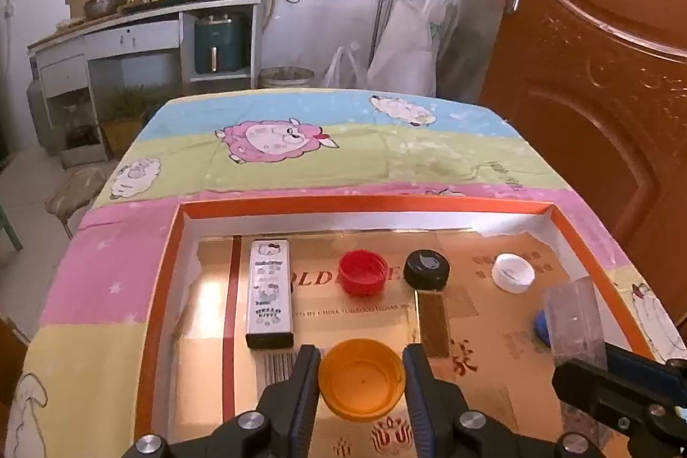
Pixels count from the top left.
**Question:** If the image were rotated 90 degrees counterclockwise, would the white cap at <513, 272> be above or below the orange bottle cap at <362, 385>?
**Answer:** Above

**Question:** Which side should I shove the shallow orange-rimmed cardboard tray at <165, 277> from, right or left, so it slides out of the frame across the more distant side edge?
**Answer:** Left

